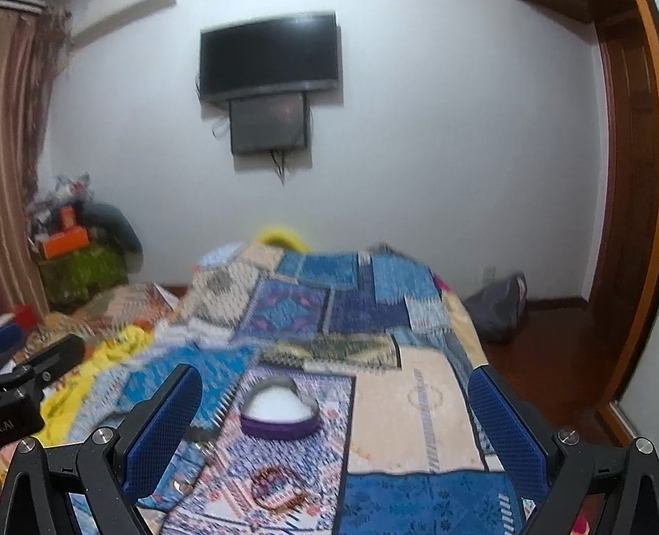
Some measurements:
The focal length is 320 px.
Let me check the distance from the point at (222, 224) to the point at (143, 236).
A. 2 ft
B. 3 ft
Answer: A
The point at (354, 463) and the point at (398, 113): which is further from the camera?
A. the point at (354, 463)
B. the point at (398, 113)
Answer: B
Let me know the depth of the point at (222, 224).
A. 6 ft
B. 3 ft
Answer: A
Checking: how far is the point at (347, 44) from my camera right now?
A. 9 ft
B. 4 ft
Answer: B
Between the point at (398, 113) and the point at (511, 408), what's the distance?
A. 5 ft
B. 3 ft
Answer: A
How far off is the point at (354, 463) from the point at (347, 44)?
A. 10 ft
B. 34 ft
C. 6 ft
D. 19 ft
Answer: C
Which is farther away in this picture, the point at (143, 236) or the point at (422, 311)?
A. the point at (143, 236)
B. the point at (422, 311)
Answer: A
